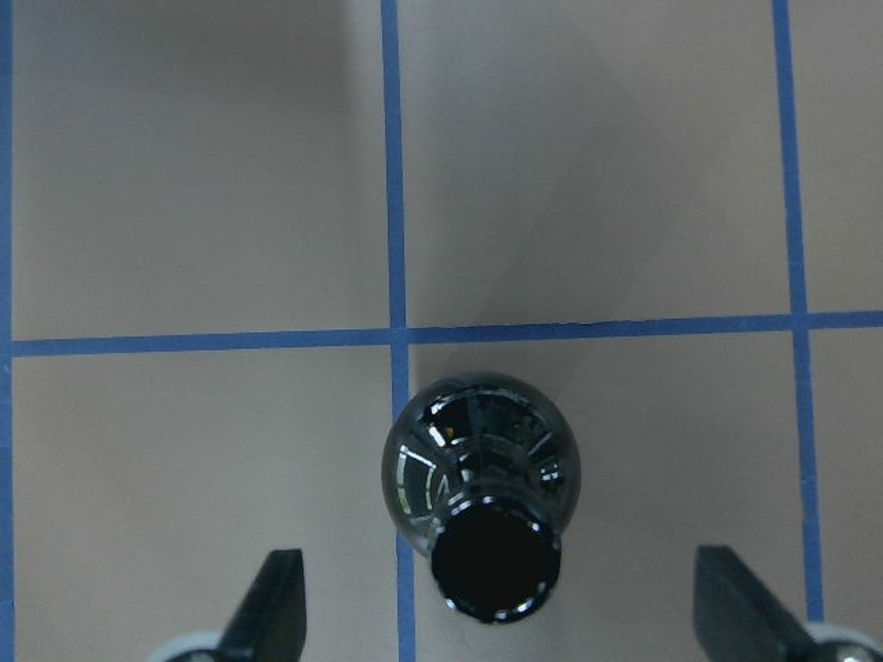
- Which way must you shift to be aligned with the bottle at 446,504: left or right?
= left
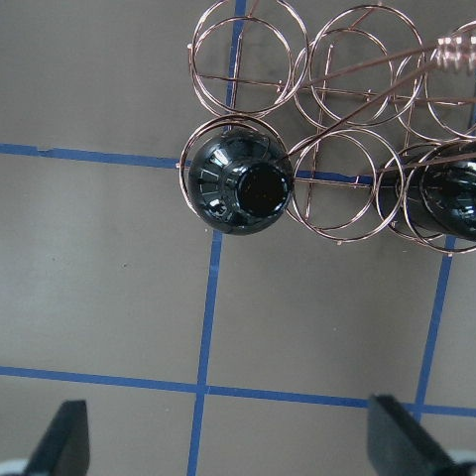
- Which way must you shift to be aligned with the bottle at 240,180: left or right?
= right
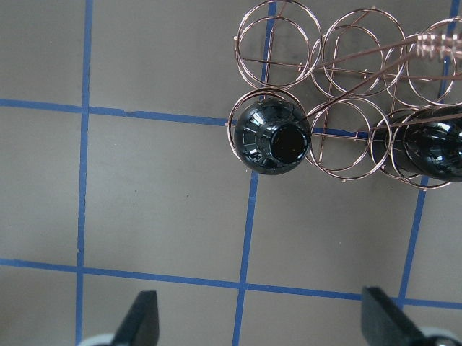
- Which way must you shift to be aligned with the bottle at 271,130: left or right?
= right
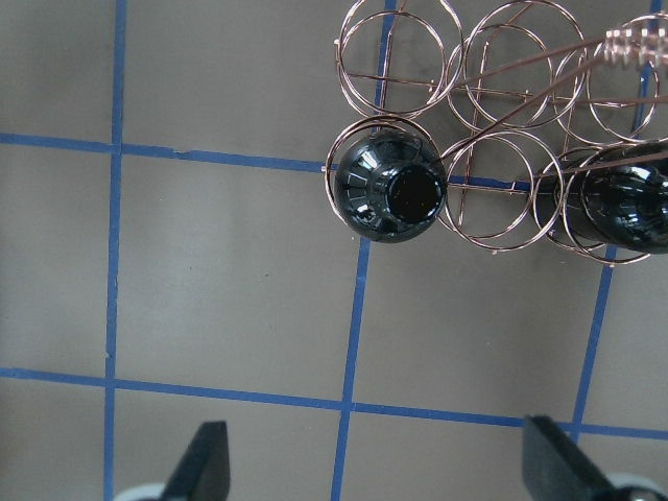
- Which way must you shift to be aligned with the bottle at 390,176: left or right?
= right
